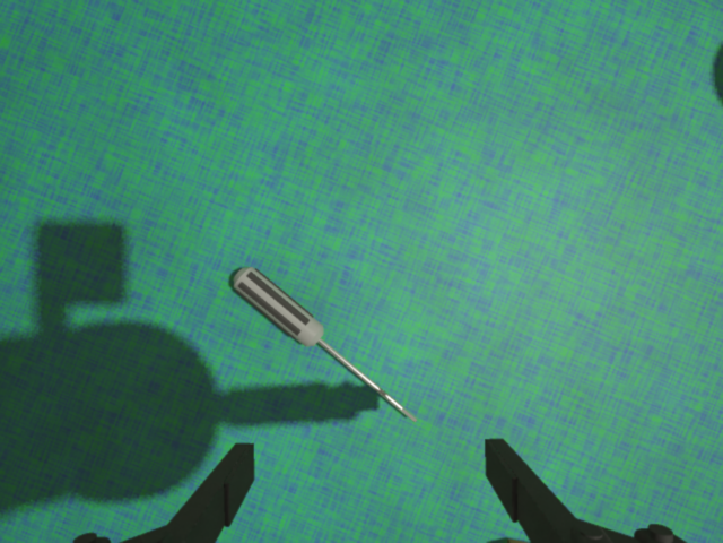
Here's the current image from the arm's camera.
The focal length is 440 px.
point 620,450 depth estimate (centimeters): 24.0
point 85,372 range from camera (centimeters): 24.0
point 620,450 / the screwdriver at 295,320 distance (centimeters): 19.1
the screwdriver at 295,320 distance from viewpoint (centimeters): 22.5
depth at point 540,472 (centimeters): 24.0
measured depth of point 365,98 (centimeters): 23.9
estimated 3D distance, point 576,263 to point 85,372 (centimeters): 27.6
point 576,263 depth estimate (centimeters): 23.9
